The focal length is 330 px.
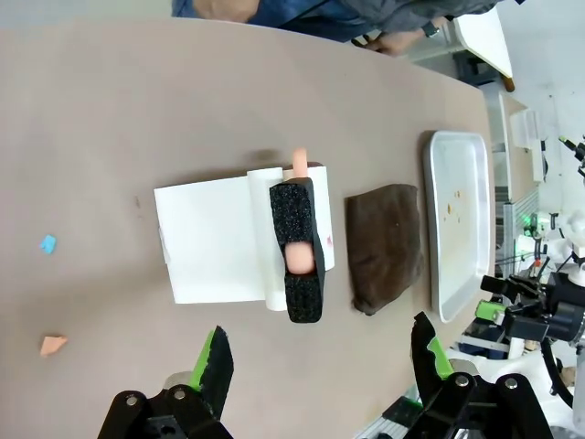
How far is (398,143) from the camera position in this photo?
48.4 cm

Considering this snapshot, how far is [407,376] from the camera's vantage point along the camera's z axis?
0.547 m

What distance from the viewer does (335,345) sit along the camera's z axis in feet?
1.362

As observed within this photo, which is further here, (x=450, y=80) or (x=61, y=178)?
(x=450, y=80)

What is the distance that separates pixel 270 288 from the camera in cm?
24.7

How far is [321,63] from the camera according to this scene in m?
0.377

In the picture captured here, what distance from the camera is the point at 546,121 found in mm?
2514

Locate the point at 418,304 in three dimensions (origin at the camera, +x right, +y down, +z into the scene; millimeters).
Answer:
(222, 140, 545)

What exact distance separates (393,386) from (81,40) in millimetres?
645

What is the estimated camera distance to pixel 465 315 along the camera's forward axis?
27.87 inches

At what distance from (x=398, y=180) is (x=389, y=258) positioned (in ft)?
0.399

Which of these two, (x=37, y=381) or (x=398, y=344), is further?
(x=398, y=344)

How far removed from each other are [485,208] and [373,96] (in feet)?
1.539

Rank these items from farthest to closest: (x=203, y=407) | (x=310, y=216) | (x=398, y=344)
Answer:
(x=398, y=344) > (x=310, y=216) > (x=203, y=407)

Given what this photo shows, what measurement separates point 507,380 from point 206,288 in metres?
0.235

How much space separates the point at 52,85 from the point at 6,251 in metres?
0.135

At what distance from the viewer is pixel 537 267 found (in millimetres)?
1635

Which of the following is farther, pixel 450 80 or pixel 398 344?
pixel 450 80

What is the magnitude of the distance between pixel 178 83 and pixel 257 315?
0.241 metres

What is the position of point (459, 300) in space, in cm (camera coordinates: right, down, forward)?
(36.4, 16.5, 64.8)

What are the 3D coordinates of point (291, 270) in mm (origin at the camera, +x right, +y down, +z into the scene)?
(-1, 25, 182)

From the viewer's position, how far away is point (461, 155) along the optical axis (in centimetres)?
64.2

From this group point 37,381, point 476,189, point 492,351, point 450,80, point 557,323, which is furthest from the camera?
point 492,351
